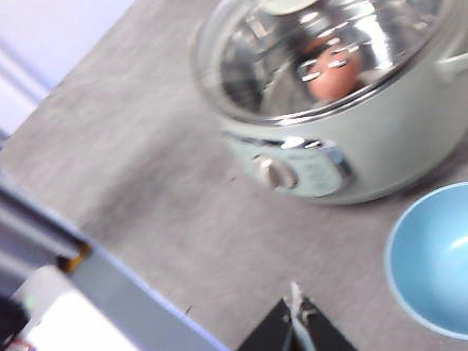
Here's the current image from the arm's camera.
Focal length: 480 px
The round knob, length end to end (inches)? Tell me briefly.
1.5 inches, roughly.
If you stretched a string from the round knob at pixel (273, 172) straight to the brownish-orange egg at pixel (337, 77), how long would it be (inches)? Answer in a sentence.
The distance is about 4.5 inches.
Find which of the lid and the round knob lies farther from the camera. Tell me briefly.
Probably the lid.
